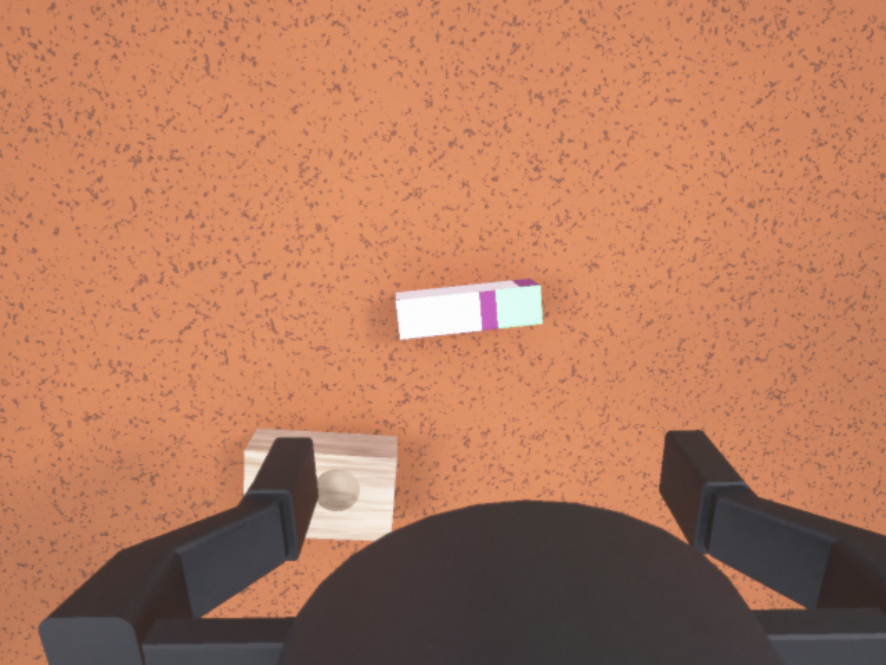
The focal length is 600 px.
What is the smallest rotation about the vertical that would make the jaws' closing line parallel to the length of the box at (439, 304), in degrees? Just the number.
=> 4
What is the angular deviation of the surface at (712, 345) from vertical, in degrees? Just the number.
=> 90
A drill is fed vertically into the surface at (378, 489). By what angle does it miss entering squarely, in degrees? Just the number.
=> 0
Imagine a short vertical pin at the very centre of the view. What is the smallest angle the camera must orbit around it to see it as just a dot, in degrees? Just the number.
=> 14
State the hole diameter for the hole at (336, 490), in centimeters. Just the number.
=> 2.0
